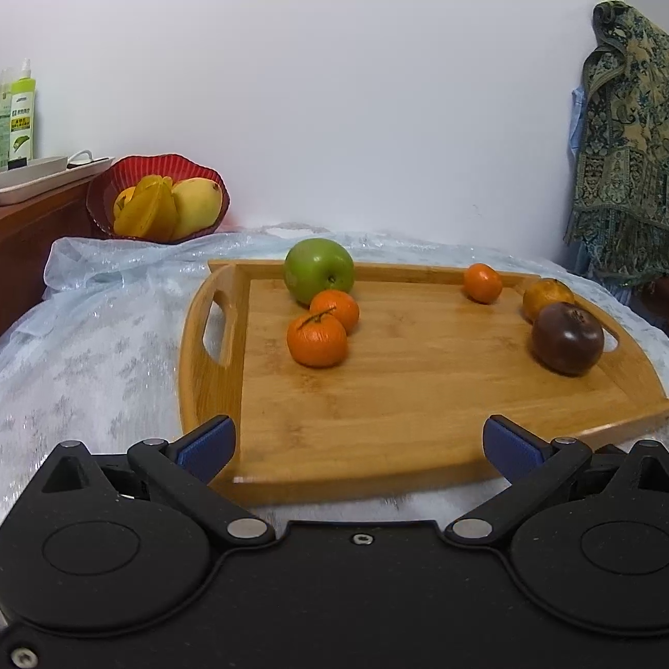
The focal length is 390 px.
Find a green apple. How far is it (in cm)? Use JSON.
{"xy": [319, 269], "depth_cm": 29.8}
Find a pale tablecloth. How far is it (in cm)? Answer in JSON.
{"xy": [81, 371], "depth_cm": 22.8}
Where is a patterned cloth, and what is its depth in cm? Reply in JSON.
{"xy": [657, 150], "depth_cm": 60.8}
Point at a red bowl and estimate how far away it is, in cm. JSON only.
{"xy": [142, 166], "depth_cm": 51.3}
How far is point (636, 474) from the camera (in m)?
0.069
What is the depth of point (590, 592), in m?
0.039
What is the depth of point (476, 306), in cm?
37.0
